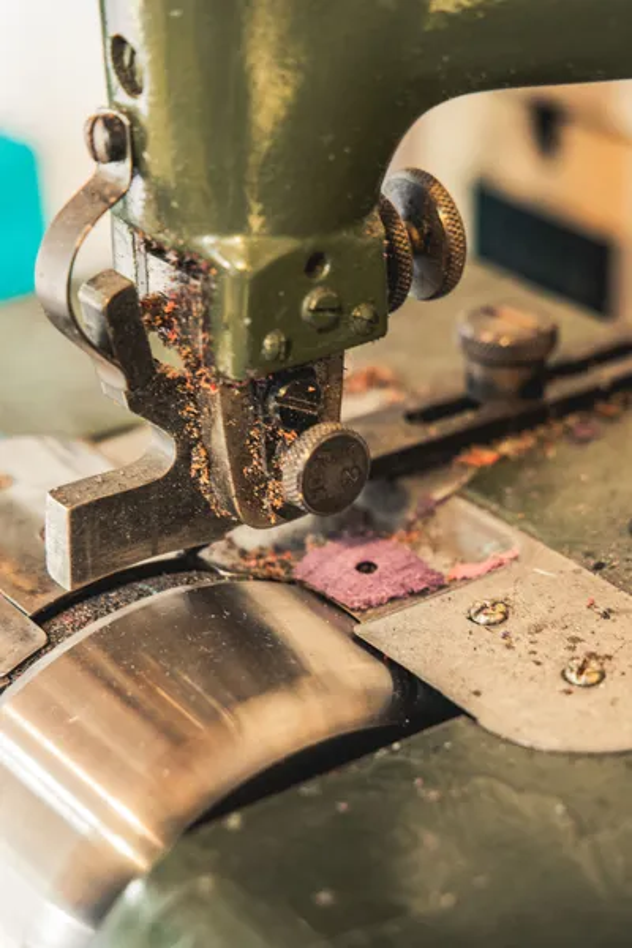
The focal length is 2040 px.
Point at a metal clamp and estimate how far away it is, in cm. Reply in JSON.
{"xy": [82, 220], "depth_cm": 35.1}
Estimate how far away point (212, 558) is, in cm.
41.4
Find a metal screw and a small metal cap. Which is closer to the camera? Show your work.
Metal screw: pixel (324, 470), depth ≈ 37.3 cm
Small metal cap: pixel (506, 335), depth ≈ 47.0 cm
Compare the depths: 37.3 < 47.0
Answer: metal screw
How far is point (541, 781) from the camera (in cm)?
34.6
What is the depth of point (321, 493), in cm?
37.4
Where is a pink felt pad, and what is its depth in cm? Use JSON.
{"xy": [372, 574], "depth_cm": 40.5}
